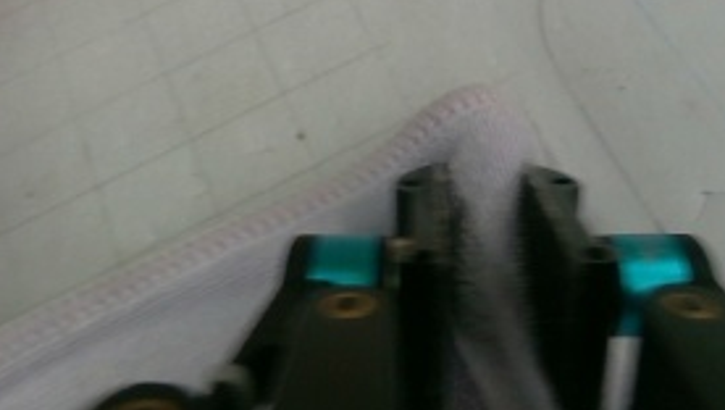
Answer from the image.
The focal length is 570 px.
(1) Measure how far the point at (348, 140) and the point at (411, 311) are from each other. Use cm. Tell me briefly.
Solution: My estimate is 5.8cm.
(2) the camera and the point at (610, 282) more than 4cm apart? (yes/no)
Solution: Yes.
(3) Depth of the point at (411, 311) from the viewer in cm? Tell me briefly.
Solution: Estimated at 7.6cm.
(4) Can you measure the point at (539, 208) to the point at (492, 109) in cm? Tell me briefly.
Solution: 2.2cm or so.
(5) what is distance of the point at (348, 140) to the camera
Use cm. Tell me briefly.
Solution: Roughly 12.5cm from the viewpoint.
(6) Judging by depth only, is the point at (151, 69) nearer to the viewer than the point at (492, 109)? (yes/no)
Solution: No.
